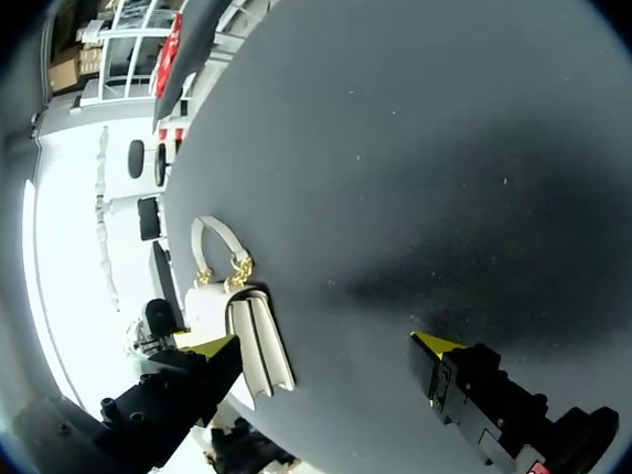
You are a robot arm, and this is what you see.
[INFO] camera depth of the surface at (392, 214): 127 millimeters
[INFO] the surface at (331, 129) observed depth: 148 millimeters
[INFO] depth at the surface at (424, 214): 114 millimeters
